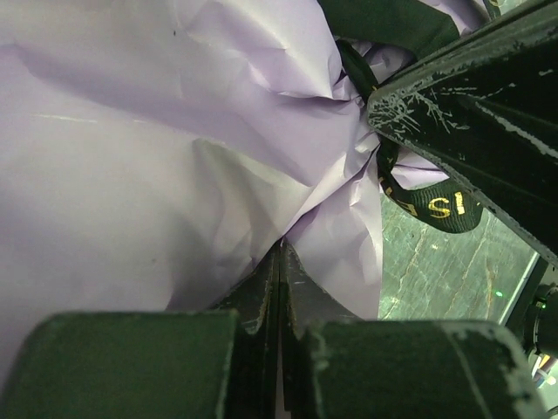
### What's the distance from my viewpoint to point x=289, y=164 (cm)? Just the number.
12.3

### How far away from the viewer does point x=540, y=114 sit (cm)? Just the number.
7.7

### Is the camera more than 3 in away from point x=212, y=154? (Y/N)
Y

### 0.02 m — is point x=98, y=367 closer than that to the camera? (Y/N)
N

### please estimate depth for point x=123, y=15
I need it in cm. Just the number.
11.0

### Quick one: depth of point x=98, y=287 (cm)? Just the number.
13.1

